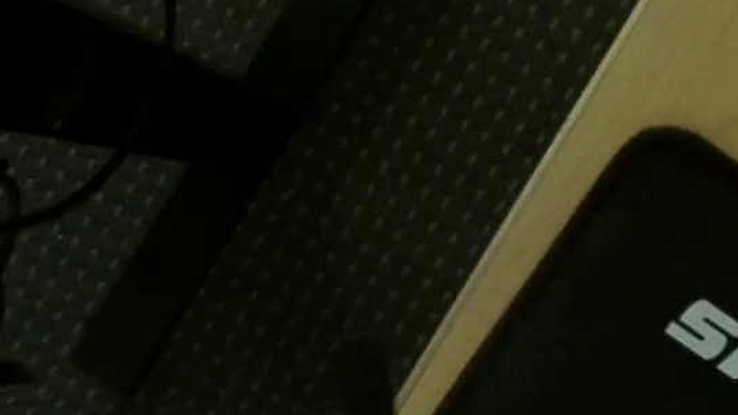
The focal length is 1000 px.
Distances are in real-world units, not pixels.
- distance the spot at pixel (x=32, y=312) and the spot at pixel (x=367, y=281)
Round it. Don't use digits.
- Thirty-seven centimetres.
- I want the one farther from the camera, the spot at pixel (x=492, y=33) or the spot at pixel (x=463, y=403).
- The spot at pixel (x=492, y=33).
- Looking at this photo, what's the depth of the spot at pixel (x=367, y=281)? Round it. Don't use digits.
- One hundred seven centimetres.
- If you measured from the camera, would the spot at pixel (x=32, y=312) or the spot at pixel (x=694, y=400) be closer?
- The spot at pixel (x=694, y=400).
